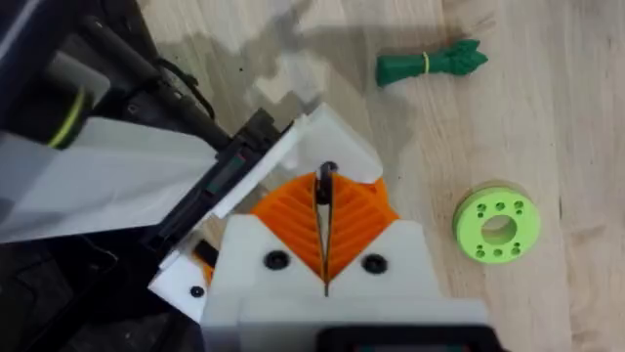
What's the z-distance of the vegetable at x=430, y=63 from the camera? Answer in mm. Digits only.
337

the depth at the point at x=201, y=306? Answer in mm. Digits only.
249

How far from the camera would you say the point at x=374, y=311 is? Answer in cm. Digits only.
10.1

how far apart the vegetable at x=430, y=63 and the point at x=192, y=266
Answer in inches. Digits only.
10.7

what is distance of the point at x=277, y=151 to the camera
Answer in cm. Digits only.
19.2

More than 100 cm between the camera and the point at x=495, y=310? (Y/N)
N

